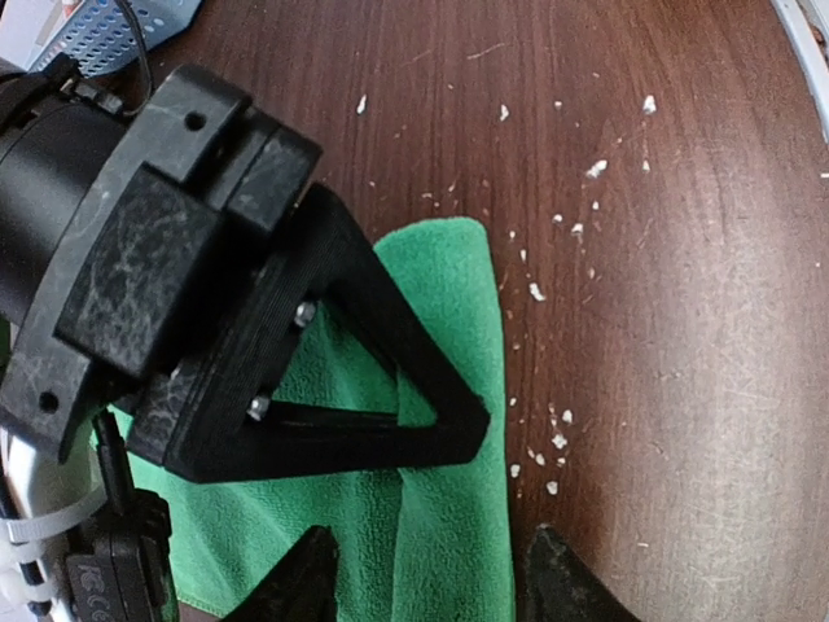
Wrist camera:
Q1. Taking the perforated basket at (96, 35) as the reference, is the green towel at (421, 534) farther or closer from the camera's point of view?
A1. closer

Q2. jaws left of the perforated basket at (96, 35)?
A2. No.

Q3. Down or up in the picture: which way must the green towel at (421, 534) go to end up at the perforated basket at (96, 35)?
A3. up

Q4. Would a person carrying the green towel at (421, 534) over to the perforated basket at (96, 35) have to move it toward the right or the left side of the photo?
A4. left

